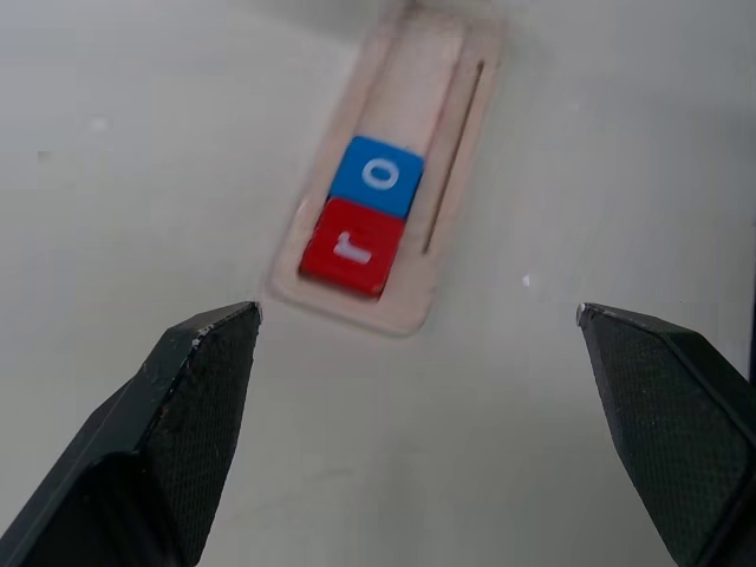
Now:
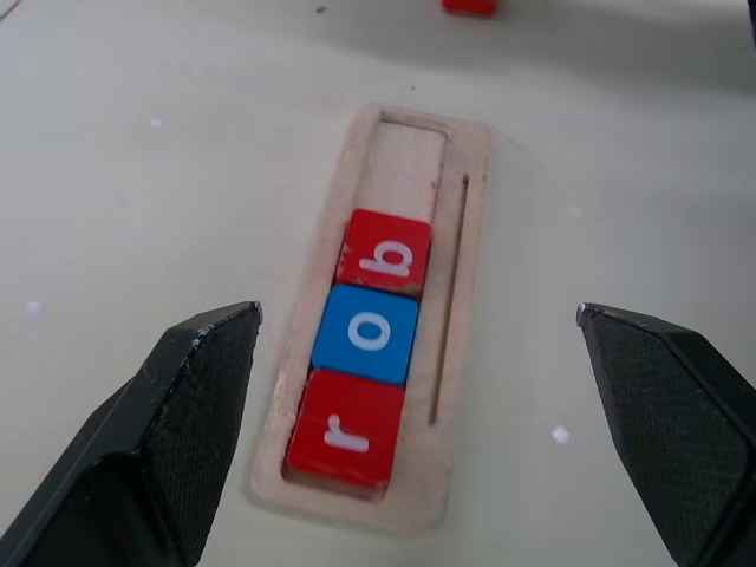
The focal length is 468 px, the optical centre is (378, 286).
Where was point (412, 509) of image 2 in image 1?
[400, 313]
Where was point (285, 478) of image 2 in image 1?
[299, 279]
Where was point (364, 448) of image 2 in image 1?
[366, 260]
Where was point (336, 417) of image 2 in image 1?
[346, 233]
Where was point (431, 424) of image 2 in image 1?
[424, 253]
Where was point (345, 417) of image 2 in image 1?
[354, 234]
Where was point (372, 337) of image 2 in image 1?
[382, 178]
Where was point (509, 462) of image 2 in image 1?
[484, 291]
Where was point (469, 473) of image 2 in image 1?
[450, 295]
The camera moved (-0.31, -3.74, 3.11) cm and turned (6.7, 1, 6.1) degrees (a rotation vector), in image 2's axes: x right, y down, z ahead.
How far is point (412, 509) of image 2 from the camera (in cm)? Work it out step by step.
Match in image 1: (400, 313)
Lens distortion: small
Without the rotation = (400, 313) rotated by (-6.7, -1, -6.1) degrees = (398, 366)
Shift in y = 366 − 509 = -143 px
Pixels from centre = 366 − 286 = 80 px
Depth = (focal length × move down − pixels from centre × move ahead) / shift = (468 × (-3.74) − 80 × 3.11) / (-143) = (-1750.32 − 248.8) / (-143) = -1999.12 / (-143) = 14.0 cm
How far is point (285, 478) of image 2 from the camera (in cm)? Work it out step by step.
Match in image 1: (299, 279)
Lens distortion: small
Without the rotation = (299, 279) rotated by (-6.7, -1, -6.1) degrees = (293, 343)
Shift in y = 343 − 478 = -135 px
Pixels from centre = 343 − 286 = 57 px
Depth = (focal length × move down − pixels from centre × move ahead) / shift = (468 × (-3.74) − 57 × 3.11) / (-135) = (-1750.32 − 177.27) / (-135) = -1927.59 / (-135) = 14.3 cm
